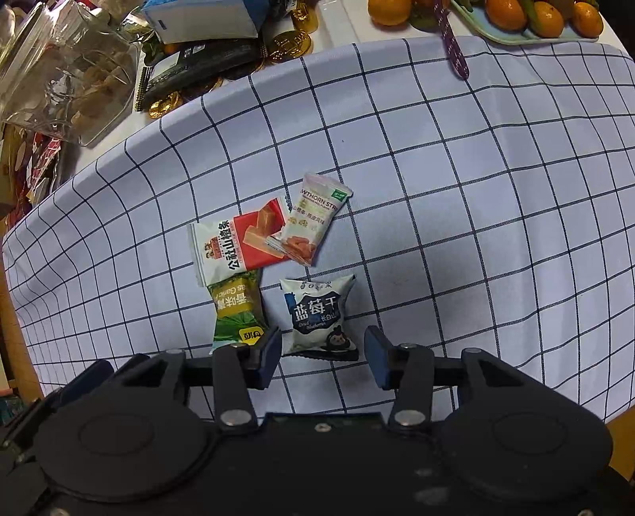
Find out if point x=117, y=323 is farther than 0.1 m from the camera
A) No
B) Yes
B)
